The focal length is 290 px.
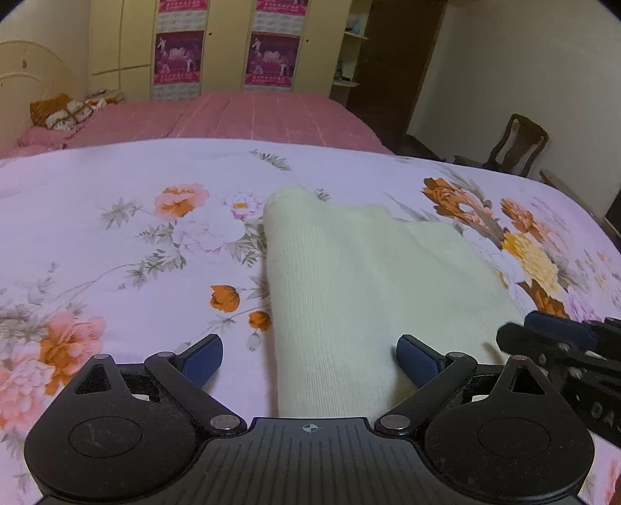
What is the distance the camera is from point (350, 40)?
2.181m

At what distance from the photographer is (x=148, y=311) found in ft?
0.593

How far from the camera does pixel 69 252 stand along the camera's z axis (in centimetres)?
18.7

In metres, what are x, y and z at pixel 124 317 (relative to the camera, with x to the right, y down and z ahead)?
(-0.133, 0.034, 0.172)

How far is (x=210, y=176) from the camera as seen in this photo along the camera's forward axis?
0.297m

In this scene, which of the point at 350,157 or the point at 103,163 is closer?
the point at 103,163

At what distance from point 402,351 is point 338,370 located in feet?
0.111

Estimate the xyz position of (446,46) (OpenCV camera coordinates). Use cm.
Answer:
(150.0, -250.8, 230.4)

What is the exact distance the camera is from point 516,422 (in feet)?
0.168

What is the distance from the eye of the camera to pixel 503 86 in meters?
1.789

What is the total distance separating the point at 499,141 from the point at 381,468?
270.1 centimetres

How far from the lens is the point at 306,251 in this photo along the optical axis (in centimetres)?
18.3

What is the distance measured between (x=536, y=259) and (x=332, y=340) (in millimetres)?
354

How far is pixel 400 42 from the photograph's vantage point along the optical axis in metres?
2.268

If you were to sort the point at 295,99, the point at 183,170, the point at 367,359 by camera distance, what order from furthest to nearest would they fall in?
the point at 295,99, the point at 183,170, the point at 367,359

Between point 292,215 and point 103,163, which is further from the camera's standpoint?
point 103,163

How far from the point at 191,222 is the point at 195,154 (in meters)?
0.136

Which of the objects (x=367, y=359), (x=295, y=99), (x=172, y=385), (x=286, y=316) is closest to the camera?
(x=172, y=385)

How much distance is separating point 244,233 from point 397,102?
334.4cm

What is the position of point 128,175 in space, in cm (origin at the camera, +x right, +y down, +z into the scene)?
(-21.3, -10.8, 27.3)

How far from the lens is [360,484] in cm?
4.3

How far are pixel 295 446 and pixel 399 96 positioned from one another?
11.549 ft
